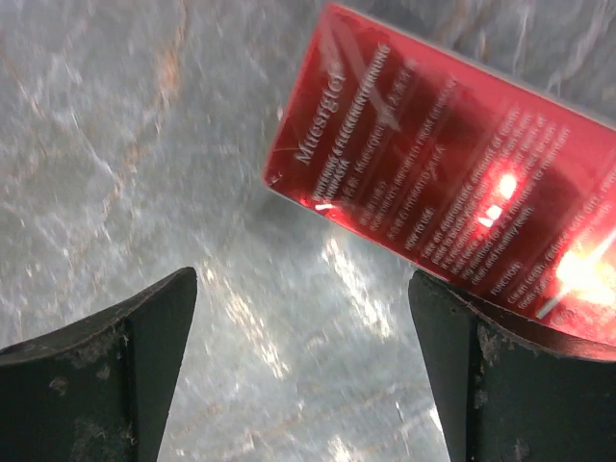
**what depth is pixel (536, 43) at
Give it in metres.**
0.121 metres.

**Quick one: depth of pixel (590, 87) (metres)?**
0.121 metres.

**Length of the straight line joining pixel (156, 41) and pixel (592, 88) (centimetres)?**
16.6 centimetres.

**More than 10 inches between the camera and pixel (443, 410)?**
No.

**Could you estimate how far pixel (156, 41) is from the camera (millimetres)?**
161 millimetres.

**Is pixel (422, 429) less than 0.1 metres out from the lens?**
No.

